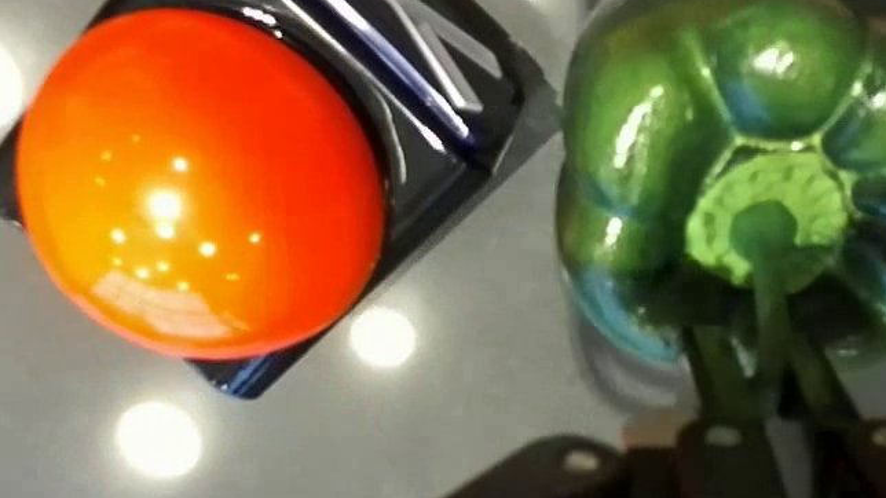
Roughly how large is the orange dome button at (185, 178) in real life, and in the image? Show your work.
Physical size ≈ 8.7 cm
Edge pixels: (42, 86), (360, 292)
Size in the image = √((360 - 42)² + (292 - 86)²) = 379 px
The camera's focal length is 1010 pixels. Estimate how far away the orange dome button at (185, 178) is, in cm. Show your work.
Depth = focal length · physical size / size in the image = 1010 · 8.7 / 379 = 23.2 cm
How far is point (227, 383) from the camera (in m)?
0.29
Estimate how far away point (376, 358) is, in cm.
37.4
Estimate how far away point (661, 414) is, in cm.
37.1
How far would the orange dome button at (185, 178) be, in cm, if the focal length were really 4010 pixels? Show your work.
Depth = focal length · physical size / size in the image = 4010 · 8.7 / 379 = 92.1 cm
